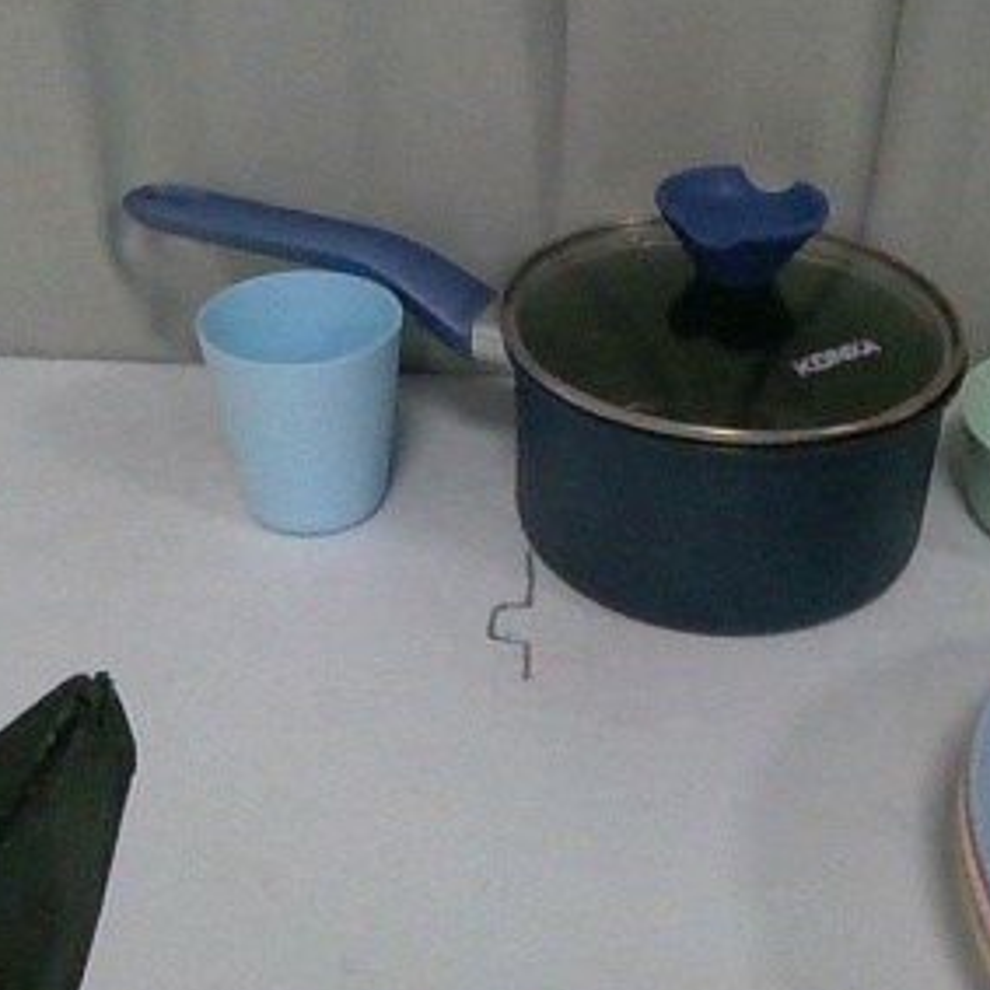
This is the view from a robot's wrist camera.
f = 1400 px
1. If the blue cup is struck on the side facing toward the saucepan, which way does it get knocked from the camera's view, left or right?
Left.
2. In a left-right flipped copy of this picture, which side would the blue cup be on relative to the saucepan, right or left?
Right.
